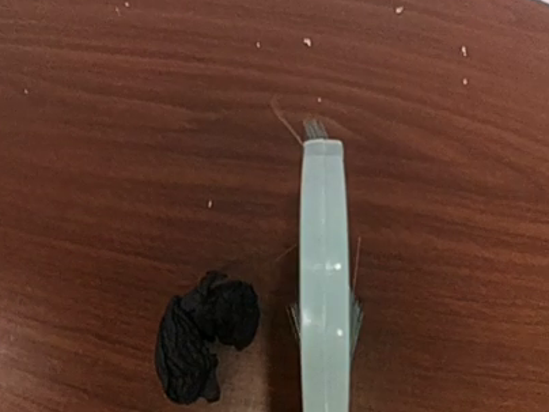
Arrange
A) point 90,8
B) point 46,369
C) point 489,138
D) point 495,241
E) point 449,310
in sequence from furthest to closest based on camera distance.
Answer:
point 90,8, point 489,138, point 495,241, point 449,310, point 46,369

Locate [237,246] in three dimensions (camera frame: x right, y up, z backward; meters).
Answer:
(-0.017, -0.018, -0.207)

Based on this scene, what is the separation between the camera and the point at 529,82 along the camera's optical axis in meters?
0.288

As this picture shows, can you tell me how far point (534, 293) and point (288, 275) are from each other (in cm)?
12.3

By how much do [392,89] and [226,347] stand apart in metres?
0.181

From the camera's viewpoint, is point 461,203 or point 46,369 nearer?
point 46,369

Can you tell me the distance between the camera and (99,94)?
255mm

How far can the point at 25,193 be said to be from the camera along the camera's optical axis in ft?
0.713

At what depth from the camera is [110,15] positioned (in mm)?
299

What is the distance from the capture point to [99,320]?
18.5 centimetres

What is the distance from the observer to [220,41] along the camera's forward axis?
0.935 feet

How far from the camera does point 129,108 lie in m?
0.250

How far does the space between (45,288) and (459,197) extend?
210mm

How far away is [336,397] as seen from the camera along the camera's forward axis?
0.279 ft

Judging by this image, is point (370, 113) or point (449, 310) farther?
point (370, 113)

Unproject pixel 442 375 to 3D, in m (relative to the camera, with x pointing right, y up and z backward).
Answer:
(0.071, -0.072, -0.178)

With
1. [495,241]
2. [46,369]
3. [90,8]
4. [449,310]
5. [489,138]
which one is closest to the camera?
[46,369]

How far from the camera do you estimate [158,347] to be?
0.175 m

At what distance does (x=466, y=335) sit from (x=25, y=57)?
315 mm

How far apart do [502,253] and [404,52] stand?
0.153 metres

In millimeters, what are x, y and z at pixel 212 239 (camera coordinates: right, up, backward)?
(-28, -15, -208)

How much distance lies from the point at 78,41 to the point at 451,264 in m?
0.271

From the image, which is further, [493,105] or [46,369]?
[493,105]
